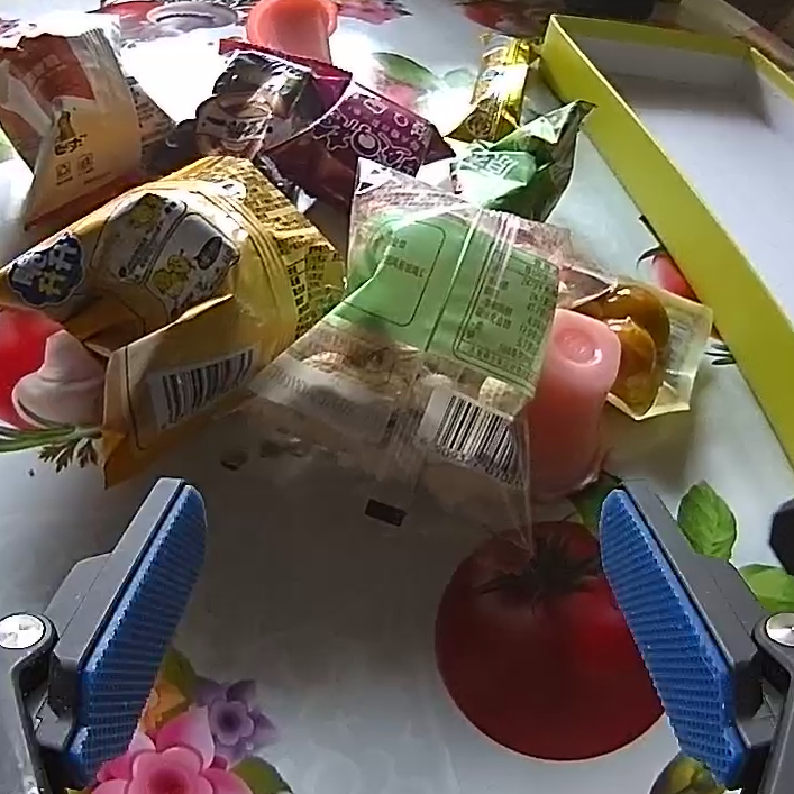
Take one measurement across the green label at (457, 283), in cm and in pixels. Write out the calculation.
Physical span: about 3.2 cm
Edges: (431, 355), (478, 229)
Span in the image = sqrt((478 - 431)^2 + (355 - 229)^2) = 134 px
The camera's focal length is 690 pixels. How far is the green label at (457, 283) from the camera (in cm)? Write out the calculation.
Depth = focal length * physical span / span in the image = 690 * 3.2 / 134 = 16.5 cm
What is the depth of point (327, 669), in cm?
14.8
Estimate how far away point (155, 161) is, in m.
0.255
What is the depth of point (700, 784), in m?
0.131
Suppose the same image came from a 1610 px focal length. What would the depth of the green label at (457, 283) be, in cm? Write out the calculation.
Depth = focal length * physical span / span in the image = 1610 * 3.2 / 134 = 38.4 cm
